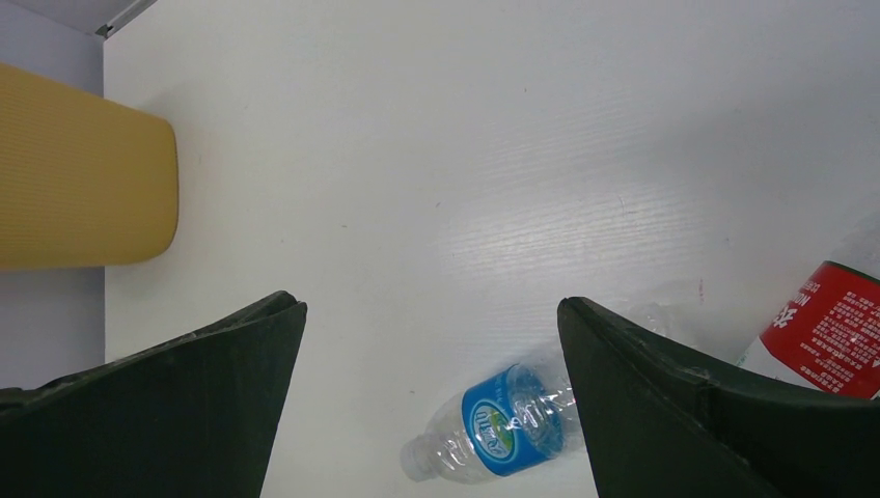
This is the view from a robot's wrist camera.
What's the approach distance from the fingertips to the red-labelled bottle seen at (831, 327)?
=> 0.022 m
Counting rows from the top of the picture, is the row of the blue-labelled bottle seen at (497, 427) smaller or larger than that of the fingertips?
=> Larger
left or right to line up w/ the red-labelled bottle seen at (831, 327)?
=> Right
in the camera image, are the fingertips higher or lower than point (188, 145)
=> Lower
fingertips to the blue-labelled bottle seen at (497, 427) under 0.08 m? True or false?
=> False
